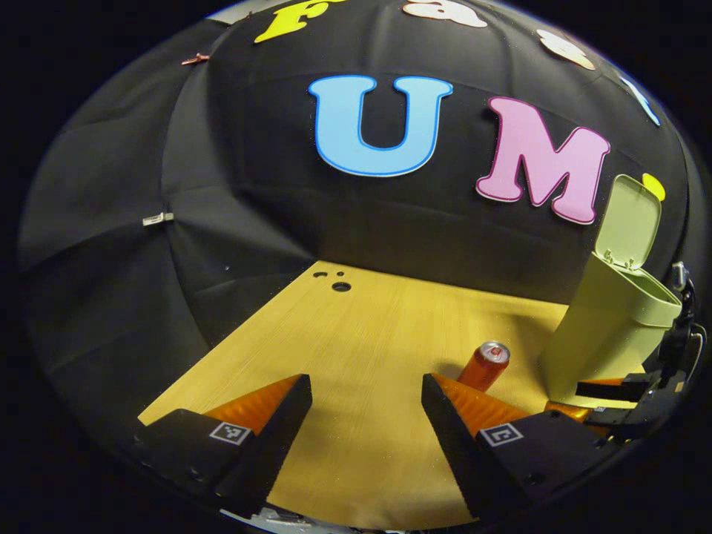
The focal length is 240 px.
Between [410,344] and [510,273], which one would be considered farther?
[510,273]

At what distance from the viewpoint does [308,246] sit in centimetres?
72.5

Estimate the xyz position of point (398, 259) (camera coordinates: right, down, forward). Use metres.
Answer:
(0.121, -0.023, 0.666)

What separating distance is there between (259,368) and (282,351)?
6.2cm

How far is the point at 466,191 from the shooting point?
49.4cm

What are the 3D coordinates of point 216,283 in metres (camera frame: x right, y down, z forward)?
(-0.463, 0.059, 0.687)

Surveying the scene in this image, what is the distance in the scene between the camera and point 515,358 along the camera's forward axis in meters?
0.39

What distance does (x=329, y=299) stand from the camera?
594 mm

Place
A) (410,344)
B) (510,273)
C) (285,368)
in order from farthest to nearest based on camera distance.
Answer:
(510,273)
(410,344)
(285,368)

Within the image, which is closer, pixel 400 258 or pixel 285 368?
pixel 285 368

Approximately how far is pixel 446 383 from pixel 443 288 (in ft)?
1.91

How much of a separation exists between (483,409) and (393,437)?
0.25m

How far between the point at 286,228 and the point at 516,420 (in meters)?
0.72

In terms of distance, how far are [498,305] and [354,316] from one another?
0.42 metres

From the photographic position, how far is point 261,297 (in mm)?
787

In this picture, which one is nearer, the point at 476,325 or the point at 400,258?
the point at 476,325

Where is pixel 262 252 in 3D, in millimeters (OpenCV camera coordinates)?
(-301, -55, 726)

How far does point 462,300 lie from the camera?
0.62 m

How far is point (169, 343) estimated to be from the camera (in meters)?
0.55

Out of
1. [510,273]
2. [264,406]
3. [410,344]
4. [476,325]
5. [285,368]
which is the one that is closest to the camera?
[264,406]

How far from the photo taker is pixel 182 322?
0.59 metres

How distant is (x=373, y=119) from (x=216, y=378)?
687mm

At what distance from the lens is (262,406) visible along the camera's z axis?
9.9 cm
